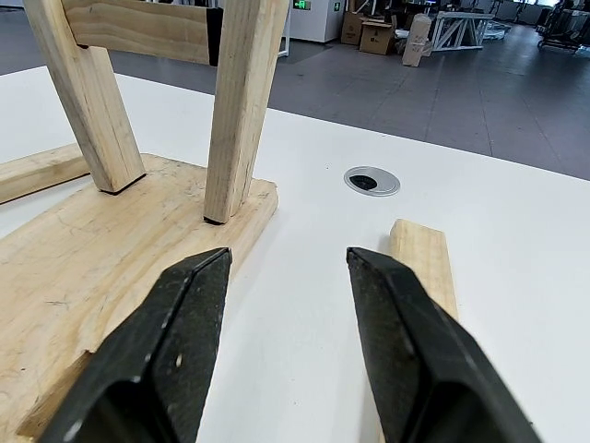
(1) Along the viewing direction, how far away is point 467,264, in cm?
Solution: 21.7
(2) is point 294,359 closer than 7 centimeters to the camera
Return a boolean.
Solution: False
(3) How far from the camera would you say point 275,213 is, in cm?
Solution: 25.0
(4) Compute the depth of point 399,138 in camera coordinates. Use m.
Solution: 0.378
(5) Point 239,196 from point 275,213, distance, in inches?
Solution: 2.3
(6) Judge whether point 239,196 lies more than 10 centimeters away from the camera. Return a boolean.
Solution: True
